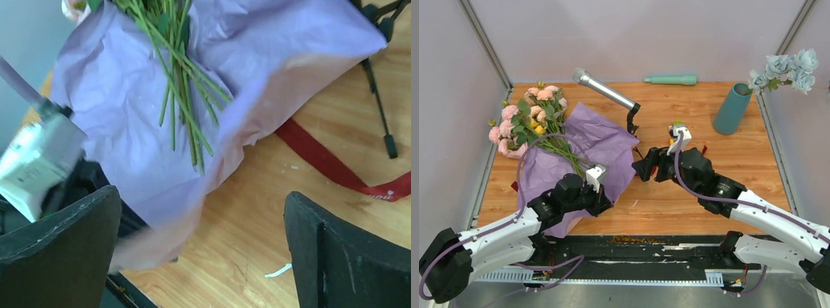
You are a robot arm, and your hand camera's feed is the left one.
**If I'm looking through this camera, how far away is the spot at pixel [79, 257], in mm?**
107 mm

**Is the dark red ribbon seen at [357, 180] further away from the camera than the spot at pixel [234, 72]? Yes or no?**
No

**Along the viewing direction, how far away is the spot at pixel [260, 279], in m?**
0.344 m

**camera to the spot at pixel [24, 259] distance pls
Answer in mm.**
77 mm

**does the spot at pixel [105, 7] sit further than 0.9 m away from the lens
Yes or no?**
No

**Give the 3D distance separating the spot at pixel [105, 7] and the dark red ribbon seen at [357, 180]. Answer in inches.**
16.8 in

